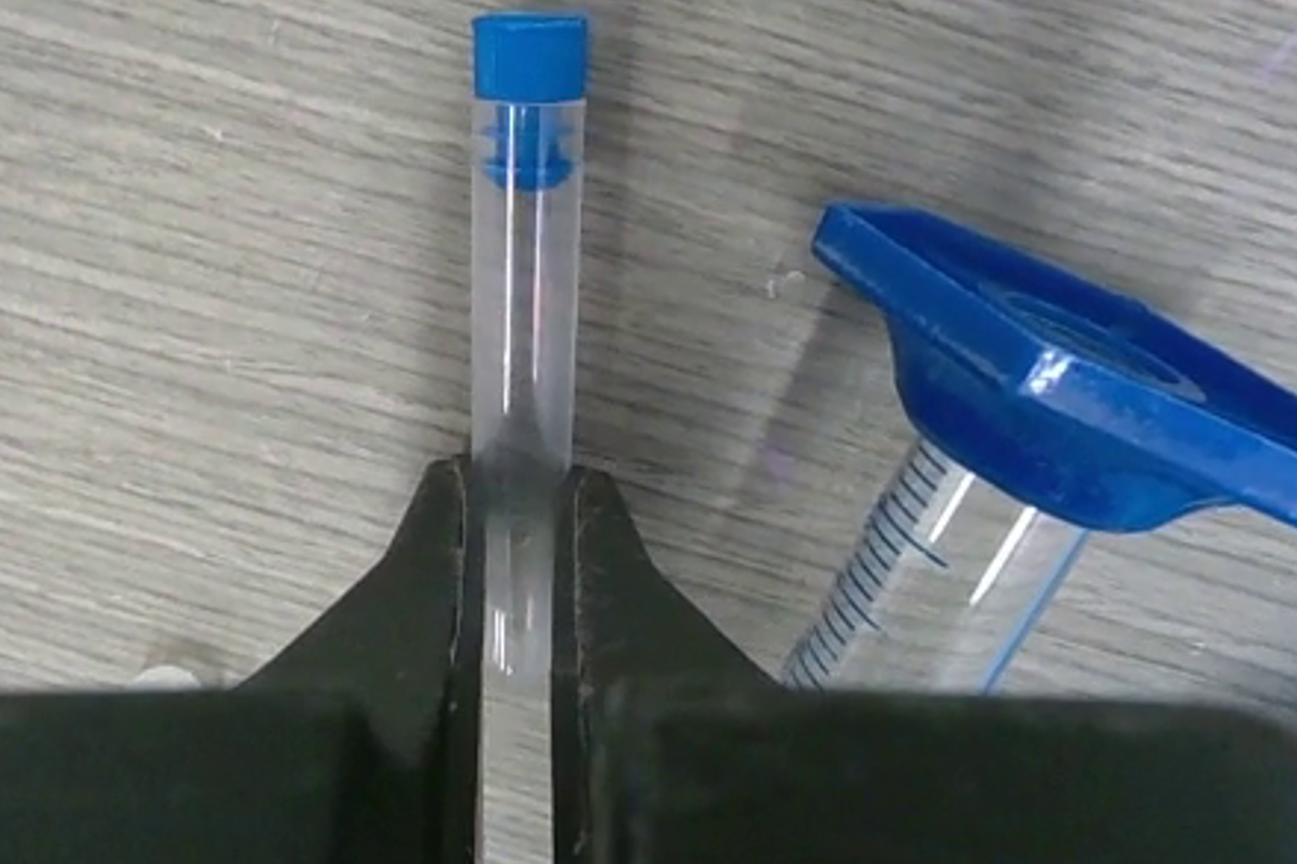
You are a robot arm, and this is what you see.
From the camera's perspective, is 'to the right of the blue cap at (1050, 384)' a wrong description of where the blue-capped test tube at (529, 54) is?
yes
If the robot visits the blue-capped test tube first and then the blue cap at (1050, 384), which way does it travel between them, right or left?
right
